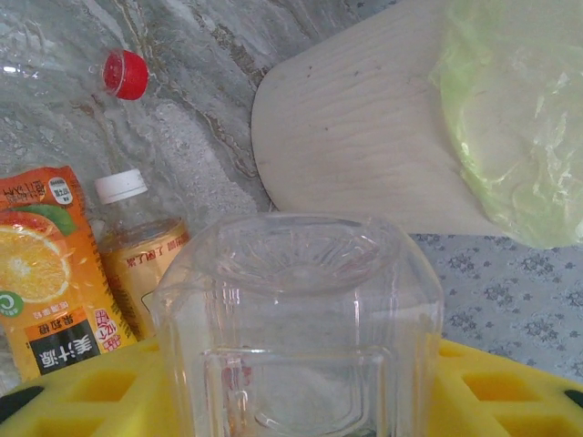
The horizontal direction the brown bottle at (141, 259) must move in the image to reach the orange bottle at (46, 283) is left.
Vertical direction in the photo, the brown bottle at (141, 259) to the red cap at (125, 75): up.
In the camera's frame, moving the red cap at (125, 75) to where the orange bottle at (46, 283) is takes 16 millimeters left, 130 millimeters down and 52 millimeters back.
